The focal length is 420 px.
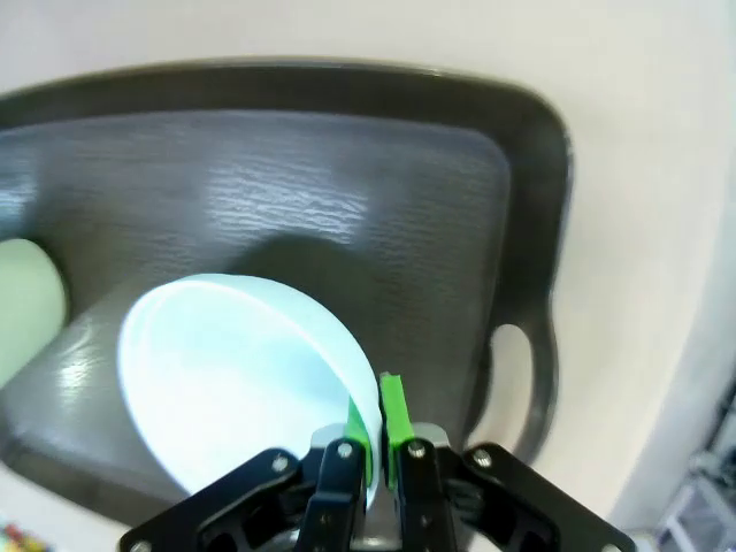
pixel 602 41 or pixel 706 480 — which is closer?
pixel 602 41

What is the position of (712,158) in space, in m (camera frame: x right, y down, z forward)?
(0.184, -0.069, 0.166)

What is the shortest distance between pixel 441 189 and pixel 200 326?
0.370 ft

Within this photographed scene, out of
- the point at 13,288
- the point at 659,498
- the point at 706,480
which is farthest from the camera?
the point at 659,498

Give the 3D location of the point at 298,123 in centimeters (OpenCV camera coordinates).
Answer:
(-3.2, -6.8, 16.6)

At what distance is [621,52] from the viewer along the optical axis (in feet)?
0.502

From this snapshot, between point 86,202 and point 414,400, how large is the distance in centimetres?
20.1

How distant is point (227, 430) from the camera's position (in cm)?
15.9

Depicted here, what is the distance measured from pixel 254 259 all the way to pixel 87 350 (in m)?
0.129

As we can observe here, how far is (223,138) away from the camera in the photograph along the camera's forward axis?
6.58 inches

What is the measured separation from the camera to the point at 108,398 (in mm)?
218

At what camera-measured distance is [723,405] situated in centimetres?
122.3

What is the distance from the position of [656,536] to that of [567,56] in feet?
7.278

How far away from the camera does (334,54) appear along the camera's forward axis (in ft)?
0.521

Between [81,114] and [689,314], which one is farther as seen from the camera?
[689,314]

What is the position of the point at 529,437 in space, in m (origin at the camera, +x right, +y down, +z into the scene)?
(0.074, 0.072, 0.180)

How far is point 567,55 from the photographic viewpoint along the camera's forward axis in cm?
15.6

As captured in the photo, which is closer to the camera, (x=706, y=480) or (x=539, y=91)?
(x=539, y=91)

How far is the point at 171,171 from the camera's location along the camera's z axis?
172 mm

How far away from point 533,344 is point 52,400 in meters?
0.304

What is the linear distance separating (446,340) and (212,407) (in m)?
0.112

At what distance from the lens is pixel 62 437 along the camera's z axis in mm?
235

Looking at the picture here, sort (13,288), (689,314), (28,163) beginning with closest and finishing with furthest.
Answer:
(13,288), (28,163), (689,314)
